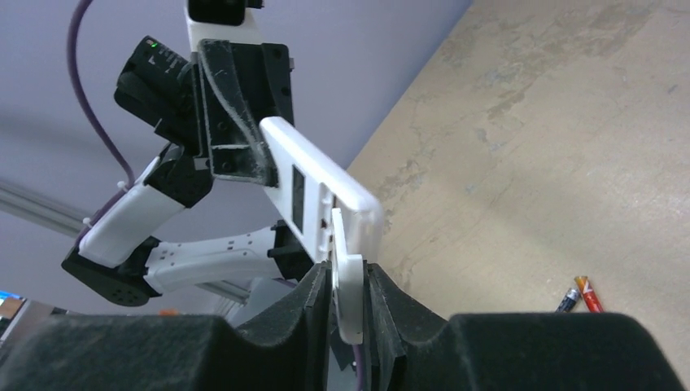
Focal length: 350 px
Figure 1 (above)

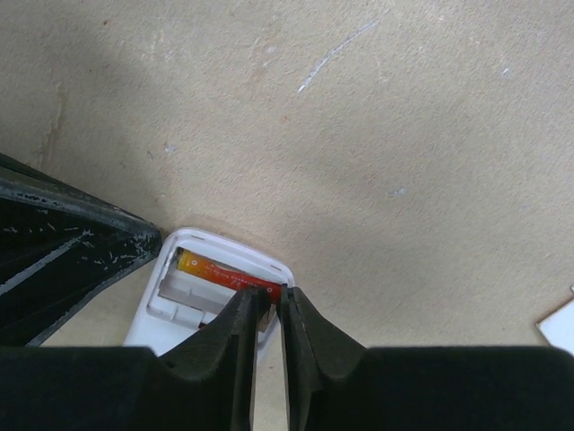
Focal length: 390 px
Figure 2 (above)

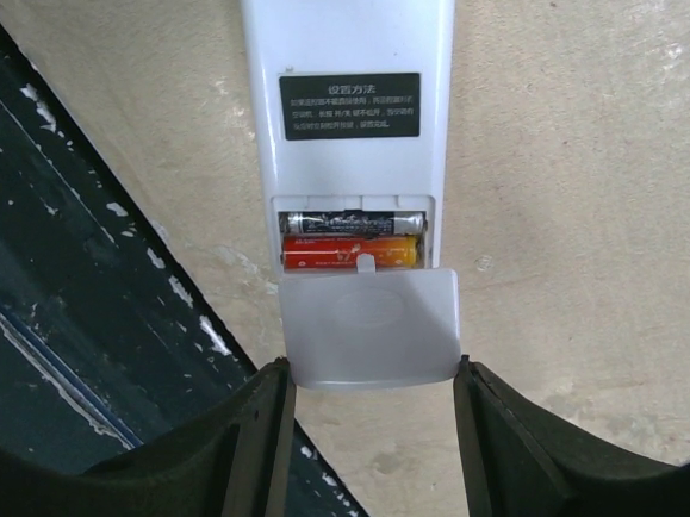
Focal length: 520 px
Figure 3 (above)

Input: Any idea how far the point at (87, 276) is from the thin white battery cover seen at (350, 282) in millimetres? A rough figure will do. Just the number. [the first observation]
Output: 491
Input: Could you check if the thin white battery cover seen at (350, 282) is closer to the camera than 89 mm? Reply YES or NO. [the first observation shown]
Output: NO.
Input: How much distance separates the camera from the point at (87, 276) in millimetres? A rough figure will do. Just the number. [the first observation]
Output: 465
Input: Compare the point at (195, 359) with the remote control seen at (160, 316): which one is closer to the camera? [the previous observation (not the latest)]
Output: point at (195, 359)
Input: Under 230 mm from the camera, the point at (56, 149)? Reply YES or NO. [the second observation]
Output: YES.
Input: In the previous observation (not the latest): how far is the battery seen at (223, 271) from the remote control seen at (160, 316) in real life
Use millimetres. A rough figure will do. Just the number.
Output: 30
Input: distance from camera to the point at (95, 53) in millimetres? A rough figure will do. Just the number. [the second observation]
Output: 134
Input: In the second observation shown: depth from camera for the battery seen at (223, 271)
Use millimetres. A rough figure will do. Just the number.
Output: 148
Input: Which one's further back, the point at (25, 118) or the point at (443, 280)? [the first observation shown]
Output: point at (25, 118)
